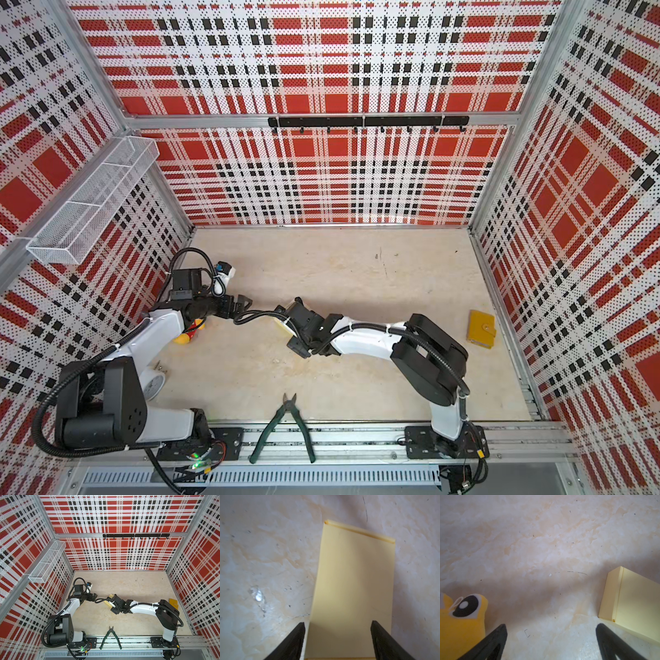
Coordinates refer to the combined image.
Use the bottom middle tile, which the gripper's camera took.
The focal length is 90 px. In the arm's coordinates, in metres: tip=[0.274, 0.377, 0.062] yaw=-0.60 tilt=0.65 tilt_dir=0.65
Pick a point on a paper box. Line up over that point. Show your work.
Paper box: pixel (353, 588)
Going straight down, the gripper lands at: (334, 625)
Error right in the image ~ 0.023 m
Error up in the image ~ 0.039 m
Image right, in the arm's axes = (cos(yaw), sin(yaw)) = (cos(-0.60), sin(-0.60)) = (0.825, -0.565)
Image up, in the arm's axes = (-sin(yaw), cos(yaw)) = (0.565, 0.825)
Move = error right * image right + error up * image up = 0.023 * (0.825, -0.565) + 0.039 * (0.565, 0.825) = (0.041, 0.019) m
Target = tip + move = (0.274, 0.377) + (0.041, 0.019) = (0.315, 0.396) m
Distance to move = sqrt(0.041**2 + 0.019**2) = 0.045 m
Already lined up (within 0.02 m)? 0.045 >= 0.02, so no
